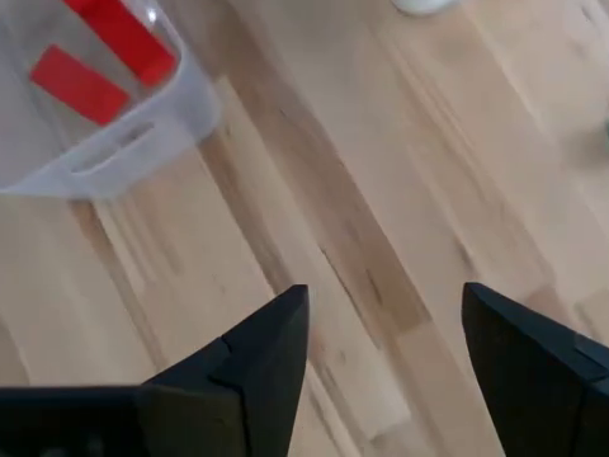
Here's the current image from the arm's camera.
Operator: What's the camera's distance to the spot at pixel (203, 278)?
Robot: about 30.4cm
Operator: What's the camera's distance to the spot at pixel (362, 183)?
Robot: about 29.4cm
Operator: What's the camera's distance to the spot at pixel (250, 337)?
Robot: about 7.6cm
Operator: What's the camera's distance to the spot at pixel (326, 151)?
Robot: about 30.1cm
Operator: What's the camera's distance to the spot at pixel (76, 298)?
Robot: about 31.7cm
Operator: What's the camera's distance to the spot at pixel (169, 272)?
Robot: about 30.9cm
